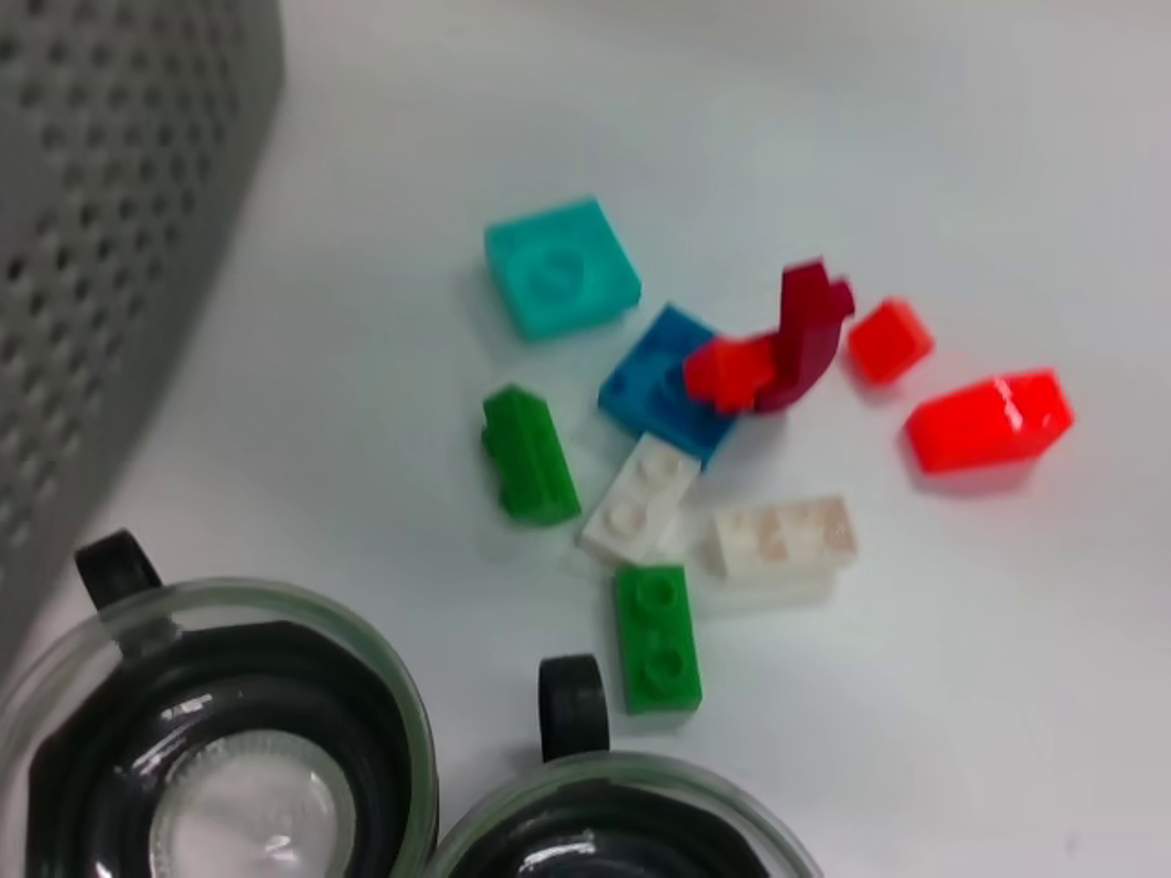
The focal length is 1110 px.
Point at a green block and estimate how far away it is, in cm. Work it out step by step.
Pixel: (661, 666)
Edge pixels: (647, 568), (666, 710)
Apparent span = √((666 − 647)² + (710 − 568)²) = 143 px
Actual span ≈ 3.0 cm
Distance = focal length × actual span ÷ apparent span = 1110 × 3.0 ÷ 143 = 23.3 cm
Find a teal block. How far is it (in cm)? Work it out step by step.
Pixel: (562, 273)
Edge pixels: (499, 290), (622, 249)
Apparent span = √((622 − 499)² + (290 − 249)²) = 130 px
Actual span ≈ 3.4 cm
Distance = focal length × actual span ÷ apparent span = 1110 × 3.4 ÷ 130 = 29.0 cm
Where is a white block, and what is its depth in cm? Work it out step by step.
Pixel: (632, 516)
Edge pixels: (606, 558), (673, 449)
Apparent span = √((673 − 606)² + (558 − 449)²) = 128 px
Actual span ≈ 3.1 cm
Distance = focal length × actual span ÷ apparent span = 1110 × 3.1 ÷ 128 = 26.9 cm
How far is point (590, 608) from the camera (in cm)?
25.3
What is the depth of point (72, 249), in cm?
20.3
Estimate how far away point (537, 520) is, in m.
0.255
